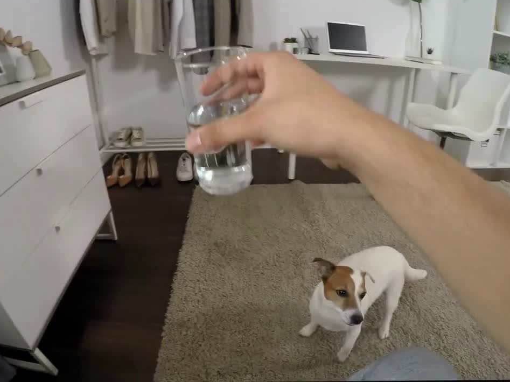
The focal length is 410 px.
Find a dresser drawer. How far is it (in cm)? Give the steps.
Position in the image: (55, 262)
Endpoints: (16, 325), (102, 172)
Apparent size = √((102 − 16)² + (325 − 172)²) = 176 px
Actual size ≈ 61.3 cm
Distance = focal length × actual size ÷ apparent size = 410 × 61.3 ÷ 176 = 142.8 cm
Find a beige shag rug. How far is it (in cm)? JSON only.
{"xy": [278, 281], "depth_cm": 142.5}
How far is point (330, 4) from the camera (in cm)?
89.2
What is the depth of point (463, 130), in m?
1.104
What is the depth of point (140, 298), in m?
1.623
